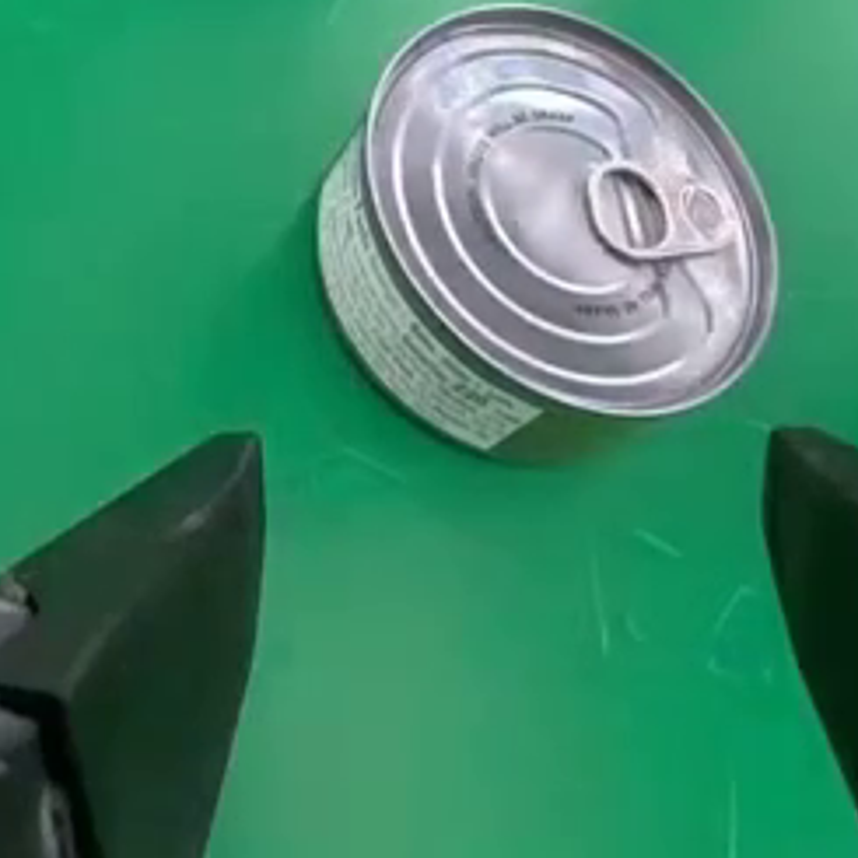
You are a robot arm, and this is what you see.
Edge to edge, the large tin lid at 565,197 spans 8.4 cm.
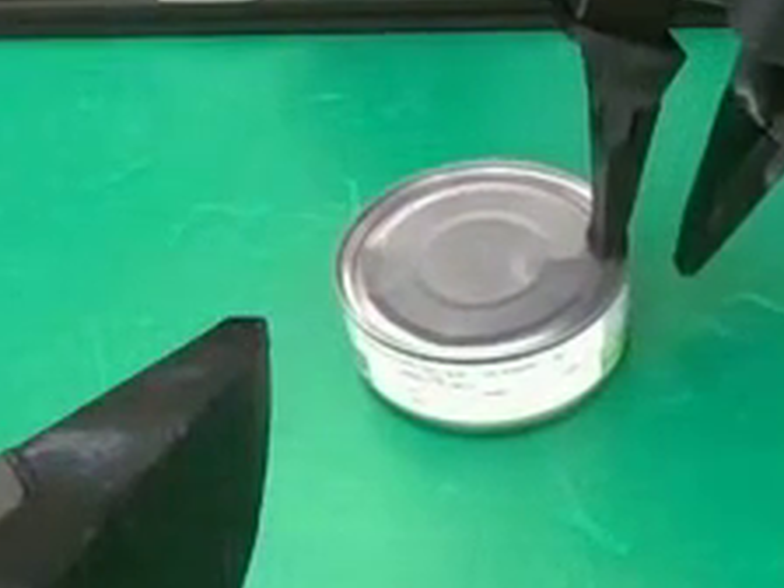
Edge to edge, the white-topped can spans 7.1 cm.
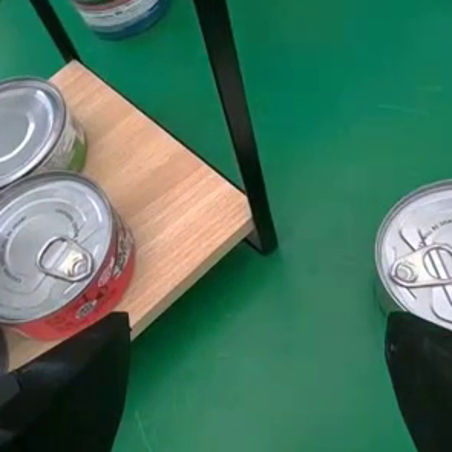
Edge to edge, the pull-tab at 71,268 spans 2.0 cm.
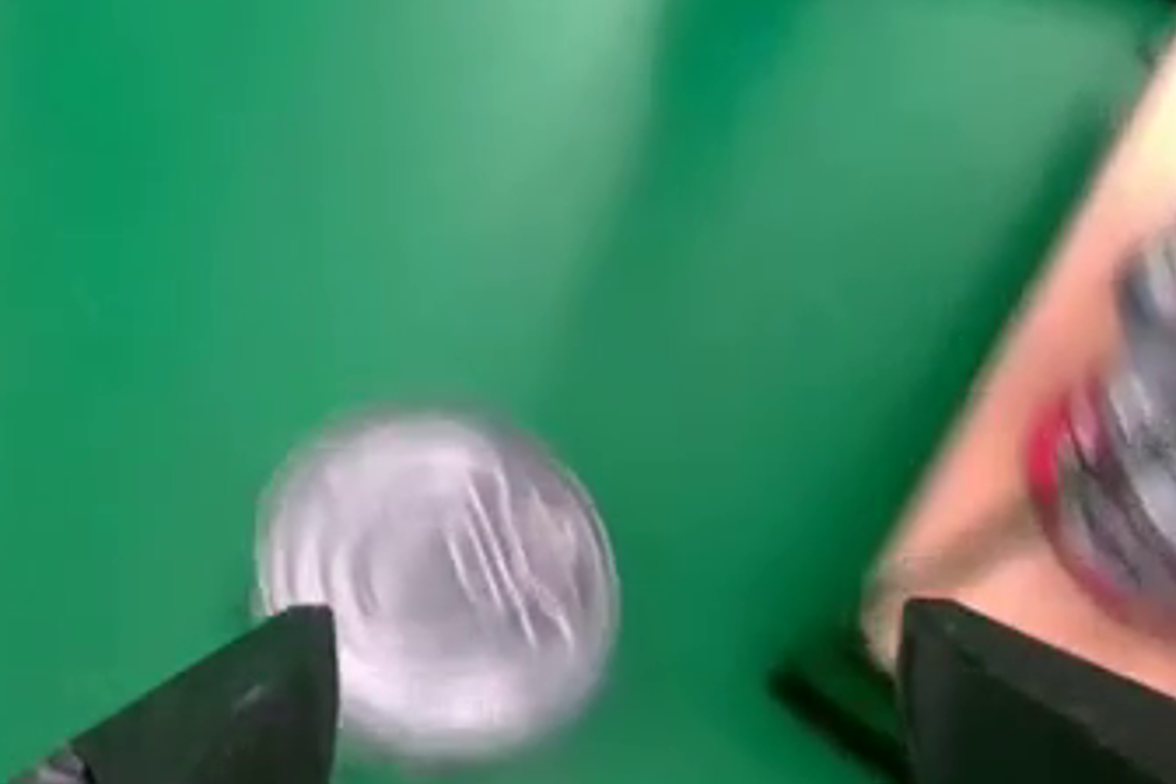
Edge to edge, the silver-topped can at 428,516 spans 8.5 cm.
